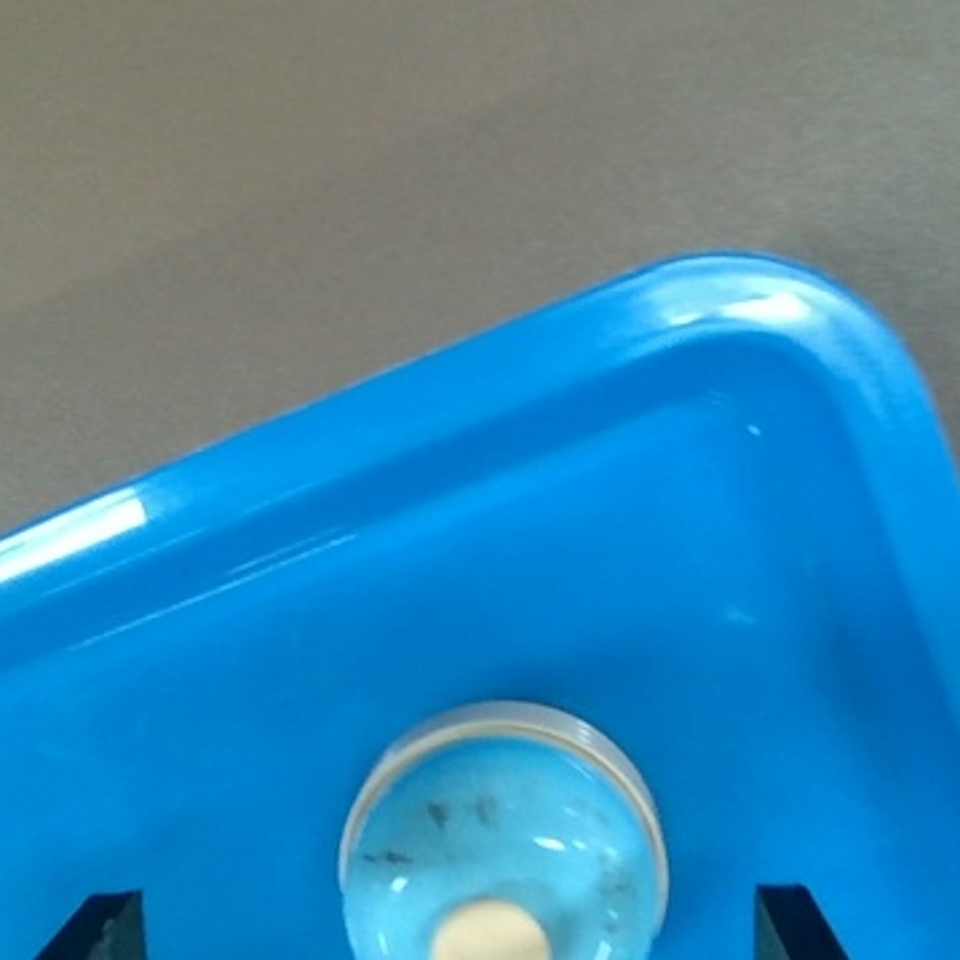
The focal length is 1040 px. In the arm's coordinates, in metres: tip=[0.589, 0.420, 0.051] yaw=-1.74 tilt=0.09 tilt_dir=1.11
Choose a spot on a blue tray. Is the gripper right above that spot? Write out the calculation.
Blue tray: pixel (661, 512)
Spot straight below the gripper: (459, 873)
Offset right in the picture ~ 0.037 m
Offset up in the picture ~ 0.059 m
Picture right, in the arm's axes = (cos(yaw), sin(yaw)) = (cos(-1.74), sin(-1.74)) = (-0.168, -0.986)
Picture up, in the arm's axes = (-sin(yaw), cos(yaw)) = (0.986, -0.168)
Move = offset right * picture right + offset up * picture up = 0.037 * (-0.168, -0.986) + 0.059 * (0.986, -0.168) = (0.052, -0.046) m
Goal = tip + move = (0.589, 0.420) + (0.052, -0.046) = (0.641, 0.374) m
Distance to move = sqrt(0.052**2 + (-0.046)**2) = 0.069 m
Lined up (within 0.02 m)? 0.069 >= 0.02, so no
